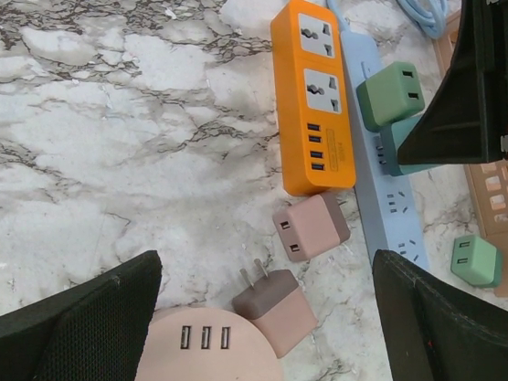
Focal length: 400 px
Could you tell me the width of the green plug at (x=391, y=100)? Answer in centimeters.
5.0
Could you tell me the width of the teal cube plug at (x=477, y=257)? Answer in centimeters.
5.1
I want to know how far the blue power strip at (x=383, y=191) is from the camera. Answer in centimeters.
33.0
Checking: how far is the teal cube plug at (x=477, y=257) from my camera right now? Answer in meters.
0.386
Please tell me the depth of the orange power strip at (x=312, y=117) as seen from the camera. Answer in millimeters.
302
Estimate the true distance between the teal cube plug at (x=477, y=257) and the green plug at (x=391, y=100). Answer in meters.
0.186
